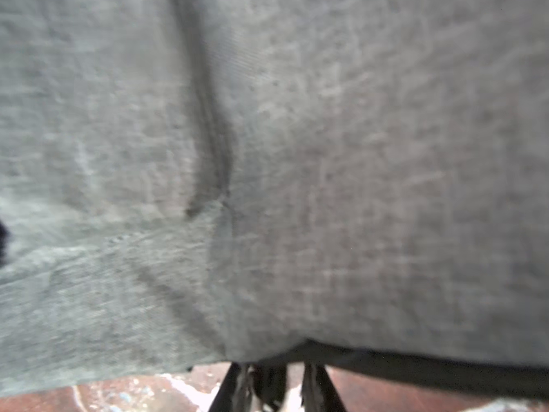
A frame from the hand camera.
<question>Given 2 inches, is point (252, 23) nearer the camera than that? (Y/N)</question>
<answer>N</answer>
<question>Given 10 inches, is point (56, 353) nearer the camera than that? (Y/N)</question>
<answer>Y</answer>
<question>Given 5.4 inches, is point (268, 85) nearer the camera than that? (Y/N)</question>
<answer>Y</answer>
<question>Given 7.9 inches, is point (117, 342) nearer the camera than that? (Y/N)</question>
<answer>Y</answer>
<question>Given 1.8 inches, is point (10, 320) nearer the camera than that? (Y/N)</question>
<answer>N</answer>
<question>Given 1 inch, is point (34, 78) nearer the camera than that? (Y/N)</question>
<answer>N</answer>
